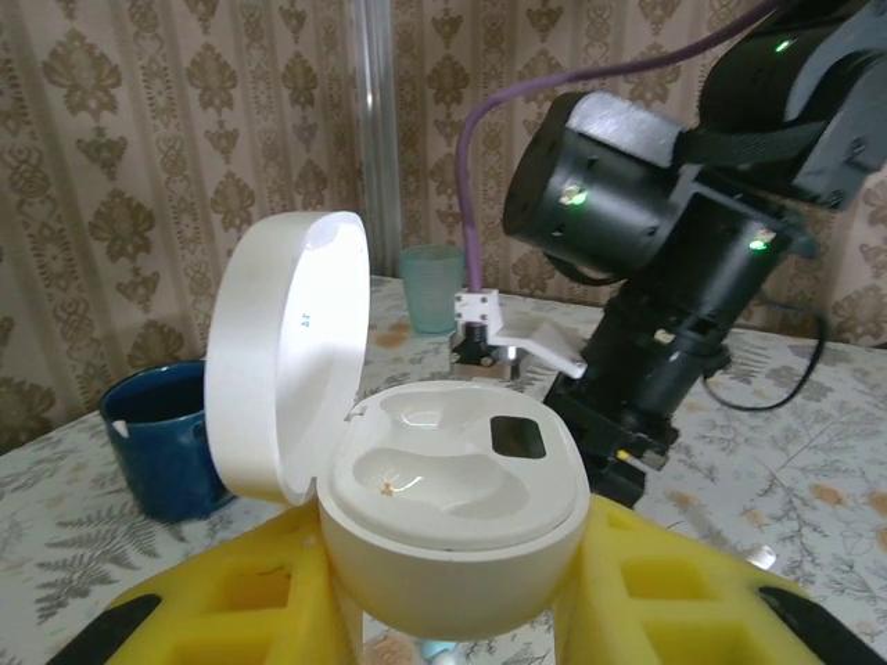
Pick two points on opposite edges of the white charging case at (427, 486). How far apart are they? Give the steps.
Physical size: about 5.8 cm
Edge pixels: (222, 282), (546, 604)
Size in pixels = sqrt((546 - 222)^2 + (604 - 282)^2) = 457 px
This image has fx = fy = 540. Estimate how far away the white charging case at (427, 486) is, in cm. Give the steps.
Distance from the camera = focal length * physical size / size in pixels = 540 * 5.8 / 457 = 6.9 cm
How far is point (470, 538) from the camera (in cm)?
6.2
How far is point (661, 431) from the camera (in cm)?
26.0
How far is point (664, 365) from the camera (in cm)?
25.4
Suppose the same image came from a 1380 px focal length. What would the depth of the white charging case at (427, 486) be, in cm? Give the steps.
Distance from the camera = focal length * physical size / size in pixels = 1380 * 5.8 / 457 = 17.5 cm
